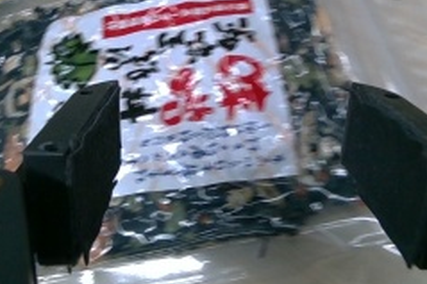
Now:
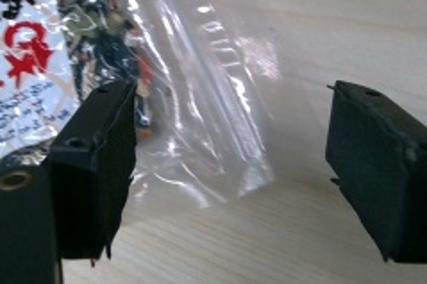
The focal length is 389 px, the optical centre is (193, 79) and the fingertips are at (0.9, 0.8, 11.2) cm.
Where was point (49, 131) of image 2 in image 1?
[262, 172]
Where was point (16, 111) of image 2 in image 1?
[227, 143]
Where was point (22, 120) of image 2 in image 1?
[233, 154]
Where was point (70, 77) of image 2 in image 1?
[289, 123]
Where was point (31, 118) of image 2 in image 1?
[243, 154]
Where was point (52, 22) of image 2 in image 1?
[270, 63]
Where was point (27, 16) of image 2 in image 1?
[244, 51]
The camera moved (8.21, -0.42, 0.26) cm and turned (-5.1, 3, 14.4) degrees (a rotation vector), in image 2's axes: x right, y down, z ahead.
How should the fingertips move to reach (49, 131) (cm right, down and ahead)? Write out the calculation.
In image 1: (262, 172)
Lens distortion: small
With the camera's turn undone = (262, 172) rotated by (5.1, -3, -14.4) degrees = (257, 119)
Disparity in x = 257 - 49 = 208 px
Pixels from centre = 257 - 193 = 64 px
Depth = (focal length * move right - pixels from centre * move ahead) / disparity = (389 * 8.21 - 64 * 0.26) / 208 = (3193.69 - 16.64) / 208 = 3177.05 / 208 = 15.3 cm
Right of the camera = (x - centre x) * depth / focal length = (49 - 193) * 15.3 / 389 = -5.7 cm
Down from the camera = (y - centre y) * depth / focal length = (131 - 79) * 15.3 / 389 = 2.0 cm
From the fingertips = (right, down, depth) - fingertips = (-5.7, 2.0, 15.3) - (0.9, 0.8, 11.2) = (-6.6, 1.2, 4.1) cm
Between the fingers? no
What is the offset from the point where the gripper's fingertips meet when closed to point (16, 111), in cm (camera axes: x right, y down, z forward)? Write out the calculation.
In image 1: (227, 143)
Lens distortion: small
With the camera's turn undone = (227, 143) rotated by (5.1, -3, -14.4) degrees = (217, 100)
Disparity in x = 217 - 16 = 201 px
Pixels from centre = 217 - 193 = 24 px
Depth = (focal length * move right - pixels from centre * move ahead) / disparity = (389 * 8.21 - 24 * 0.26) / 201 = (3193.69 - 6.24) / 201 = 3187.45 / 201 = 15.9 cm
Right of the camera = (x - centre x) * depth / focal length = (16 - 193) * 15.9 / 389 = -7.2 cm
Down from the camera = (y - centre y) * depth / focal length = (111 - 79) * 15.9 / 389 = 1.3 cm
From the fingertips = (right, down, depth) - fingertips = (-7.2, 1.3, 15.9) - (0.9, 0.8, 11.2) = (-8.1, 0.5, 4.7) cm
Between the fingers? no
